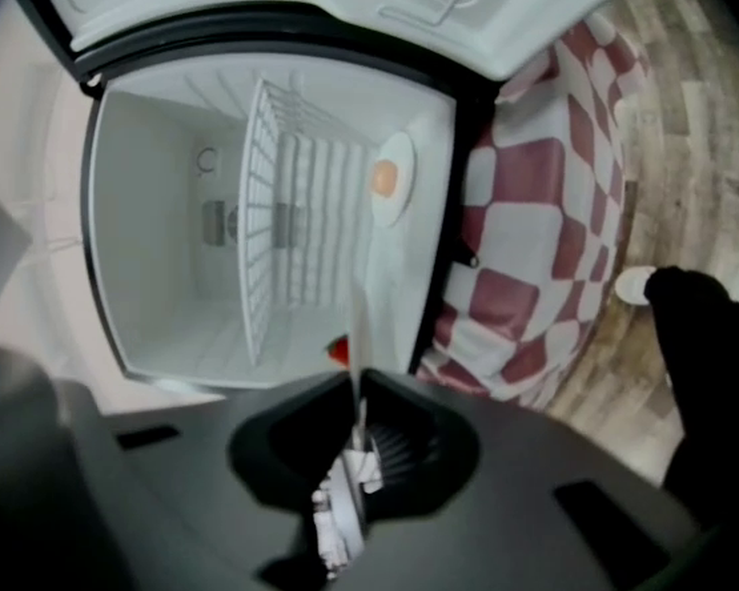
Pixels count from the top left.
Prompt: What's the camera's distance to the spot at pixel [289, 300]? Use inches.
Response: 15.8 in

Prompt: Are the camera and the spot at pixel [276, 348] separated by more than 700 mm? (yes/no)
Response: No

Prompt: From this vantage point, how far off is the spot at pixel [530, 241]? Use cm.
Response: 15.6 cm

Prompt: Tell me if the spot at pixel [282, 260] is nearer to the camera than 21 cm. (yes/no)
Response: No

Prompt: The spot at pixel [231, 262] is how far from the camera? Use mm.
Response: 341 mm

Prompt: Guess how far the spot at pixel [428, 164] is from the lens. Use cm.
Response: 20.9 cm

